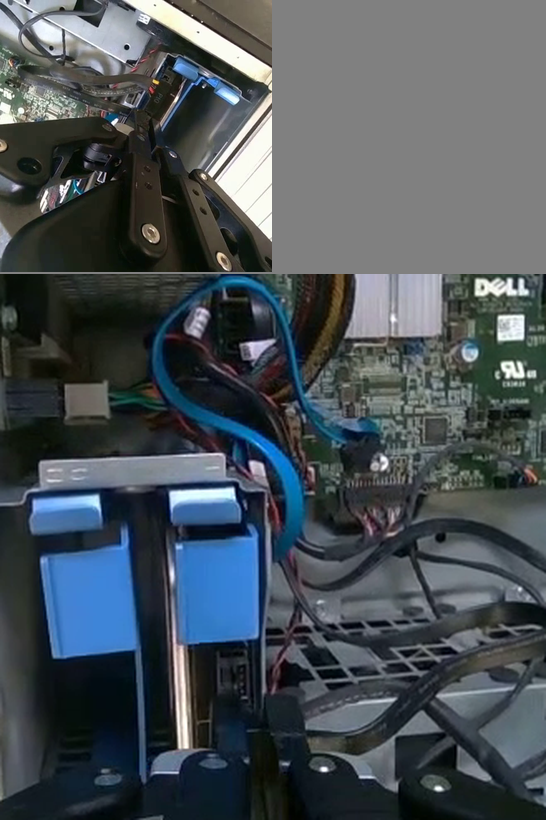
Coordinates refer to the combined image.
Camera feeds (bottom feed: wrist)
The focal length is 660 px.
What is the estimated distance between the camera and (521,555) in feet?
1.102

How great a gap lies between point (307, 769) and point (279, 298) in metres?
0.214

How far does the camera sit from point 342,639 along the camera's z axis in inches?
11.51

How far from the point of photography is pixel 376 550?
318 mm

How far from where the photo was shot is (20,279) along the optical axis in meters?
0.162

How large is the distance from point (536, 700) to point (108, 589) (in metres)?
0.174

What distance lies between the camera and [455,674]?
186mm

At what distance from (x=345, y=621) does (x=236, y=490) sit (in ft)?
0.549

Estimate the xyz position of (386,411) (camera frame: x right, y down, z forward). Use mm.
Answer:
(50, -62, 301)

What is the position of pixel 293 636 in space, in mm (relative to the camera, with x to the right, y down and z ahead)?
(8, 39, 294)

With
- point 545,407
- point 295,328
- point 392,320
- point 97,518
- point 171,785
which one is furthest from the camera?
point 545,407

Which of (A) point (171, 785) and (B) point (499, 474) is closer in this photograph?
(A) point (171, 785)

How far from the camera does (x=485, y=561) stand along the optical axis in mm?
340

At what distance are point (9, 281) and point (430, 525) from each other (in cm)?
22.2

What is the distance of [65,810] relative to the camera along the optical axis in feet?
0.321

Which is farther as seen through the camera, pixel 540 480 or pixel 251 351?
pixel 540 480

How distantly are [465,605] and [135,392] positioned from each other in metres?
0.206

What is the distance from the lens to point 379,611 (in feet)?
1.051

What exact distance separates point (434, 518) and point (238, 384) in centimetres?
15.2

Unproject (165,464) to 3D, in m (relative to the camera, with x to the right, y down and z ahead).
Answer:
(-0.026, -0.020, 0.152)

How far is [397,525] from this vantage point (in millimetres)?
311

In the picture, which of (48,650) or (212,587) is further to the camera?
(48,650)

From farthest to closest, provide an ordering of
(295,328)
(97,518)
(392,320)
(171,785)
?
(392,320)
(295,328)
(97,518)
(171,785)
